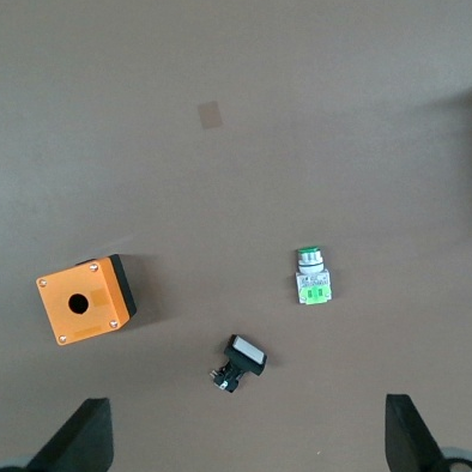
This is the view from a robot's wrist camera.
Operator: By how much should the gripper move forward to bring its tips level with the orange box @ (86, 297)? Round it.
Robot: 33 cm.
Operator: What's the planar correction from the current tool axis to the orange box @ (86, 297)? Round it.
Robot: Left: 20 cm, then down: 4 cm.
